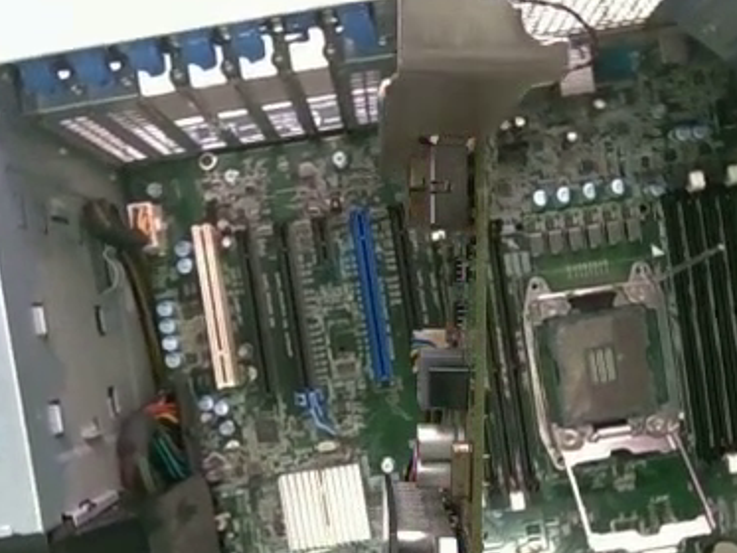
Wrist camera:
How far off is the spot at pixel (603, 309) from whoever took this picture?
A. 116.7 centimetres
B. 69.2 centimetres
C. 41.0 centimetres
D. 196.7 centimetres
C
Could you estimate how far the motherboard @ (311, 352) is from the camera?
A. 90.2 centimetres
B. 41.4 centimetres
B
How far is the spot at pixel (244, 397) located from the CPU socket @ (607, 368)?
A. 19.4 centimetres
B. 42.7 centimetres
A
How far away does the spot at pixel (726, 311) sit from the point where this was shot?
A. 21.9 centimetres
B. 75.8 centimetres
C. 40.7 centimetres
C
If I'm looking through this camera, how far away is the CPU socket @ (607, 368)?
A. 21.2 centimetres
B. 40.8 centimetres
B
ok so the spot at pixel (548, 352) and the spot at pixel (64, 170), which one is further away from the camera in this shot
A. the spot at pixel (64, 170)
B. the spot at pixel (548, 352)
B
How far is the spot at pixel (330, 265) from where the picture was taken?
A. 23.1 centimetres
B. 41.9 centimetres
B
